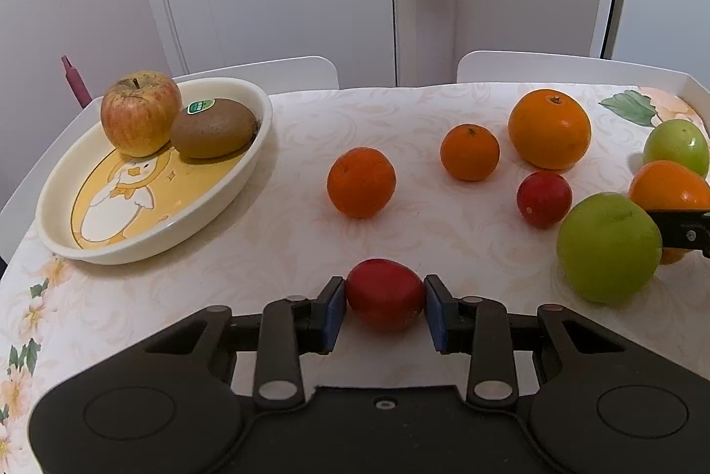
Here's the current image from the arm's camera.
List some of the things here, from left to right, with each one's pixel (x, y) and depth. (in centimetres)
white yellow plate: [99, 204]; 21.4 cm
red and yellow apple: [139, 111]; 21.4 cm
brown kiwi: [216, 127]; 22.2 cm
green apple: [608, 247]; 13.6 cm
green apple: [680, 141]; 18.1 cm

